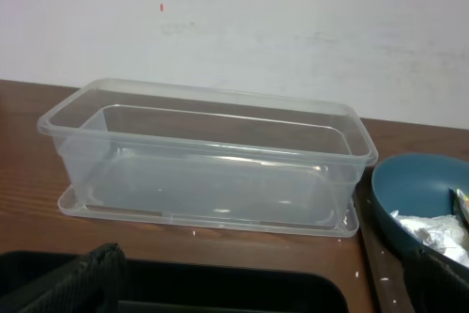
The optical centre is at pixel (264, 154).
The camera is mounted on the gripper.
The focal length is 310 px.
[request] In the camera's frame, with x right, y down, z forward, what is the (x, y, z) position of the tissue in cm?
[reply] (16.8, 7.7, 30.5)
